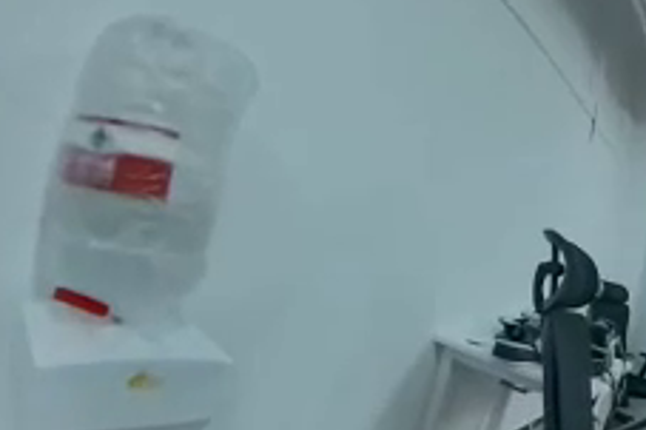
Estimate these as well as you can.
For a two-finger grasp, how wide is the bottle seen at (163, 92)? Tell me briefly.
The bottle seen at (163, 92) is roughly 0.241 m across.
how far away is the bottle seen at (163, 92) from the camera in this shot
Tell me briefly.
The range from the camera to the bottle seen at (163, 92) is 0.560 m.
